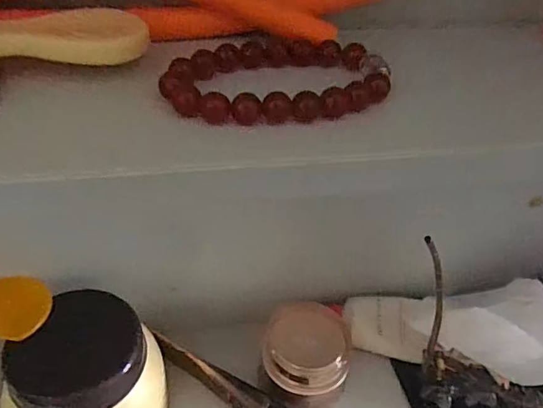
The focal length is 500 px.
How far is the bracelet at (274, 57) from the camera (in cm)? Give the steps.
Edge pixels: (158, 86), (389, 76)
True size: about 8.2 cm
Size in the image = sqrt((389 - 158)^2 + (86 - 76)^2) = 231 px
Depth = focal length * true size / size in the image = 500 * 8.2 / 231 = 17.7 cm
